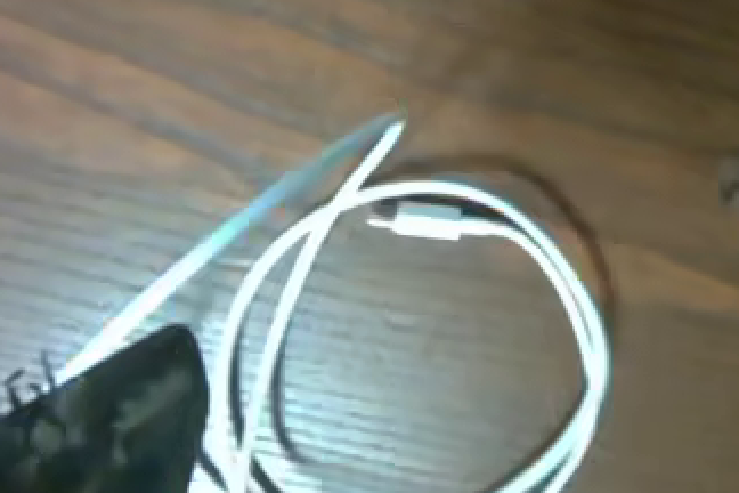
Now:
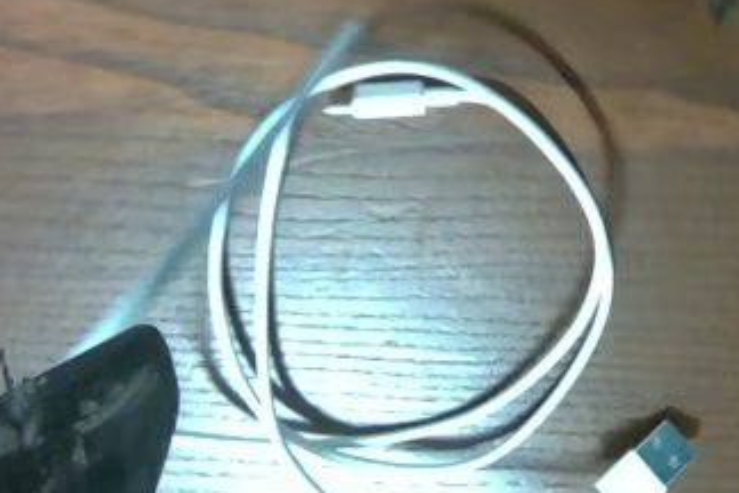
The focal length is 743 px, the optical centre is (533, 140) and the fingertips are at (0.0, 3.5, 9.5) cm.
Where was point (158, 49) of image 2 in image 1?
[222, 132]
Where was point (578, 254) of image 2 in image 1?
[567, 389]
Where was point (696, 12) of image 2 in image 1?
[709, 191]
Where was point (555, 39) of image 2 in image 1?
[576, 193]
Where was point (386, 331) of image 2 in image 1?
[372, 433]
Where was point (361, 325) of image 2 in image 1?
[350, 422]
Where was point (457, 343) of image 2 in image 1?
[437, 454]
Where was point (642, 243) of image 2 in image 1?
[624, 388]
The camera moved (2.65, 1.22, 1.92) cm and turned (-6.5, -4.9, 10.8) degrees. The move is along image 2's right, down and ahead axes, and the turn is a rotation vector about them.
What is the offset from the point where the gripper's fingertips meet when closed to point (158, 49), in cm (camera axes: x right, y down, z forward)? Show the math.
Same point in image 1: (222, 132)
Lens distortion: small
With the camera's turn undone = (222, 132) rotated by (6.5, 4.9, -10.8) degrees = (289, 100)
Parallax in x = 289 - 158 = 131 px
Pixels from centre = 289 - 533 = -244 px
Depth = (focal length * move right - pixels from centre * move ahead) / parallax = (743 * 2.65 - (-244) * 1.92) / 131 = (1968.95 - (-468.48)) / 131 = 2437.43 / 131 = 18.6 cm
Right of the camera = (x - centre x) * depth / focal length = (158 - 533) * 18.6 / 743 = -9.4 cm
Down from the camera = (y - centre y) * depth / focal length = (49 - 140) * 18.6 / 743 = -2.3 cm
From the fingertips = (right, down, depth) - fingertips = (-9.4, -2.3, 18.6) - (0.0, 3.5, 9.5) = (-9.4, -5.8, 9.1) cm
If I closed now, would that point be between the fingertips? no
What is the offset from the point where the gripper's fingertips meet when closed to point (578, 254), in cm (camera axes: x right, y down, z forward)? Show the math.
Same point in image 1: (567, 389)
Lens distortion: small
With the camera's turn undone = (567, 389) rotated by (6.5, 4.9, -10.8) degrees = (666, 284)
Parallax in x = 666 - 578 = 88 px
Pixels from centre = 666 - 533 = 133 px
Depth = (focal length * move right - pixels from centre * move ahead) / parallax = (743 * 2.65 - 133 * 1.92) / 88 = (1968.95 - 255.36) / 88 = 1713.59 / 88 = 19.5 cm
Right of the camera = (x - centre x) * depth / focal length = (578 - 533) * 19.5 / 743 = 1.2 cm
Down from the camera = (y - centre y) * depth / focal length = (254 - 140) * 19.5 / 743 = 3.0 cm
From the fingertips = (right, down, depth) - fingertips = (1.2, 3.0, 19.5) - (0.0, 3.5, 9.5) = (1.2, -0.5, 10.0) cm
If I closed now, would that point be between the fingertips? no
